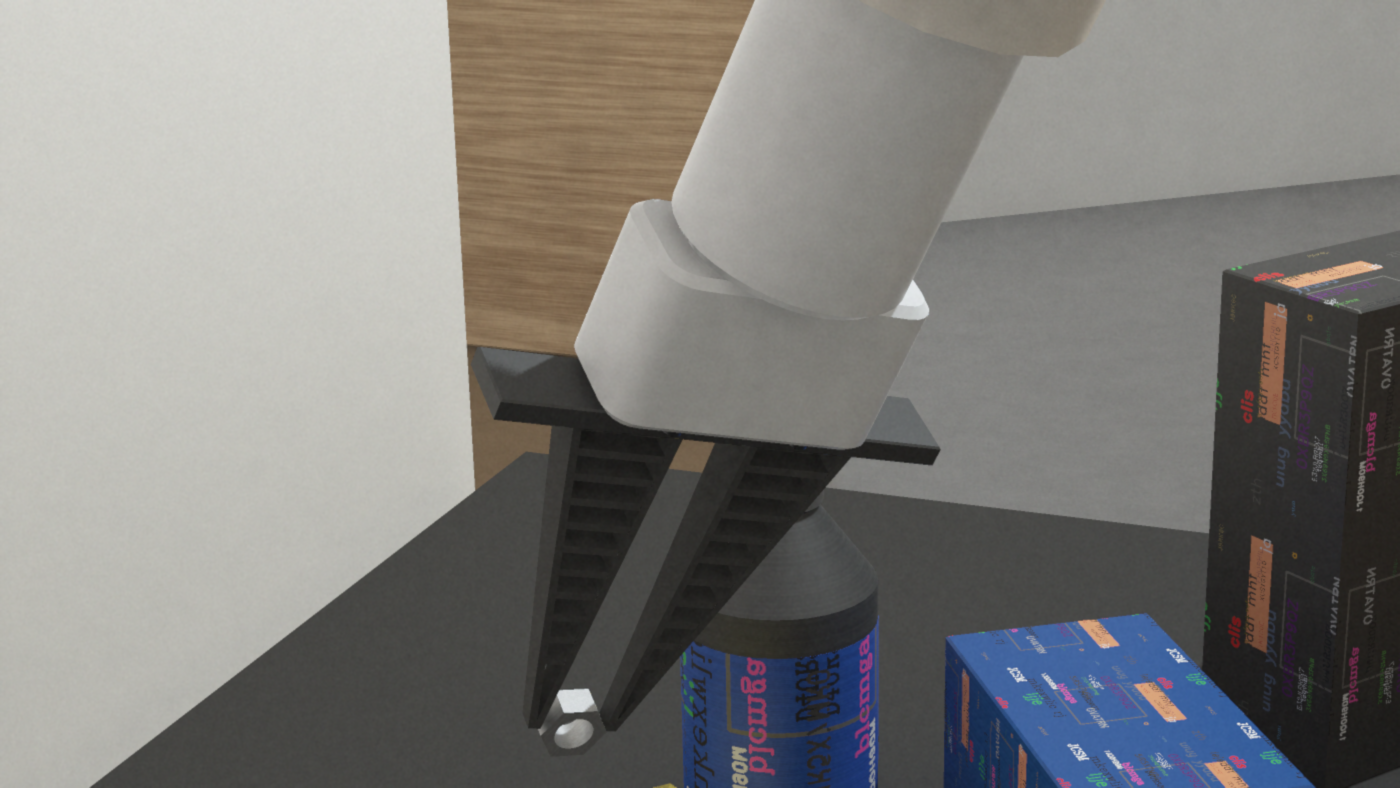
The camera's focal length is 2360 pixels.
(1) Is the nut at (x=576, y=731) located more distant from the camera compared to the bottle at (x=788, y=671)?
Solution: No.
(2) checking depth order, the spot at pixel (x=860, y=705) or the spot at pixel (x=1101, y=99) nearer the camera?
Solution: The spot at pixel (x=860, y=705).
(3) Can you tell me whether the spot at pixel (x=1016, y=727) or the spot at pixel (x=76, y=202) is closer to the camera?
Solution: The spot at pixel (x=1016, y=727).
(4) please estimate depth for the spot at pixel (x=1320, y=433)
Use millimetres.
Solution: About 787 millimeters.
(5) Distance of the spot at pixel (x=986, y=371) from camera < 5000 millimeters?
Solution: Yes.
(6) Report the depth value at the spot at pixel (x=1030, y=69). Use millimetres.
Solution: About 3852 millimeters.
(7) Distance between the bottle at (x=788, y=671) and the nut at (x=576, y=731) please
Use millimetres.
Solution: About 139 millimeters.
